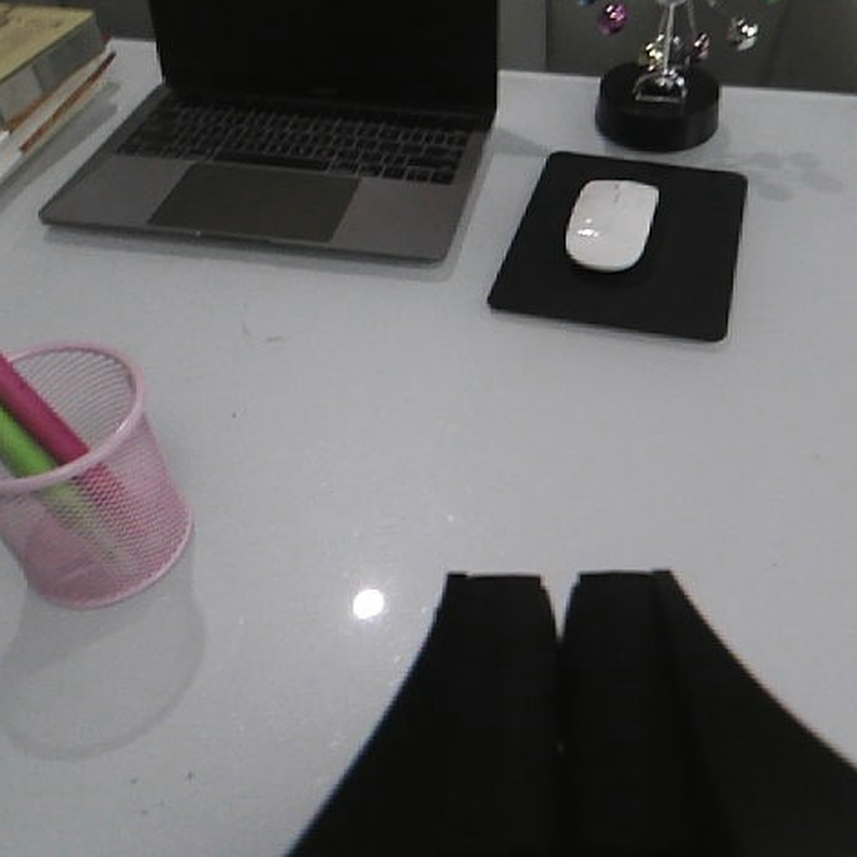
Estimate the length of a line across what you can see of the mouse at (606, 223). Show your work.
Actual size ~ 5.9 cm
Opposite edges: (570, 214), (648, 234)
Apparent size = sqrt((648 - 570)**2 + (234 - 214)**2) = 81 px
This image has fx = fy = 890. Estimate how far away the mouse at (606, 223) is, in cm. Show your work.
Depth = focal length * actual size / apparent size = 890 * 5.9 / 81 = 64.8 cm
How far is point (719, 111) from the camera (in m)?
0.810
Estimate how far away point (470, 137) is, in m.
0.755
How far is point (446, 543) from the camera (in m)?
0.477
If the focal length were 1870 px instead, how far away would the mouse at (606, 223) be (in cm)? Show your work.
Depth = focal length * actual size / apparent size = 1870 * 5.9 / 81 = 136.2 cm
